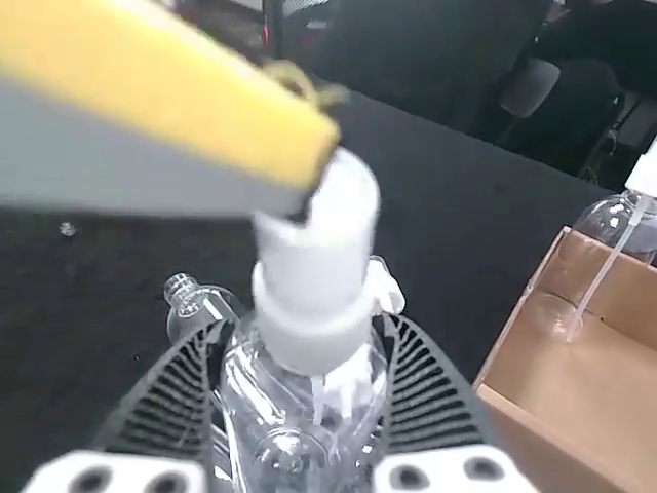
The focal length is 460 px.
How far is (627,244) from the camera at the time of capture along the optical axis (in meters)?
0.238

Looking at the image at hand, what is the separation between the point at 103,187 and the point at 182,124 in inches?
0.74

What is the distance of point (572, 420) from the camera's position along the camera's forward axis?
10.04 inches

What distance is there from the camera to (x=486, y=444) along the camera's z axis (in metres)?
0.084

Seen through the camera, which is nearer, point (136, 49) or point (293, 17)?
point (136, 49)

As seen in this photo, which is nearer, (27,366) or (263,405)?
(263,405)

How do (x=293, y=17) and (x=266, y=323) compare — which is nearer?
(x=266, y=323)

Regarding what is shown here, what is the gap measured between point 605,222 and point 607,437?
0.115 metres

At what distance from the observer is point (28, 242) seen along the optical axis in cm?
29.0

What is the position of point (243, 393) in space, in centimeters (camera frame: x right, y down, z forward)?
(-1.9, 3.6, 11.2)

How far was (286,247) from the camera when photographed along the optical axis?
85 millimetres

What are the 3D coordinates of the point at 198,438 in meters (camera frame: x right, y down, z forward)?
(-0.024, 0.038, 0.091)

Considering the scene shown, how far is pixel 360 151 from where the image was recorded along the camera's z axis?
0.393 metres

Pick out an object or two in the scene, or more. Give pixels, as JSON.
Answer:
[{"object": "clear bottle", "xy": [304, 395]}]

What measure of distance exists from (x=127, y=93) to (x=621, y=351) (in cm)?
31.7

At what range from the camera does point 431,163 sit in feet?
1.294

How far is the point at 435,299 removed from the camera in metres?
0.299

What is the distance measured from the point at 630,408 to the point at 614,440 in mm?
26
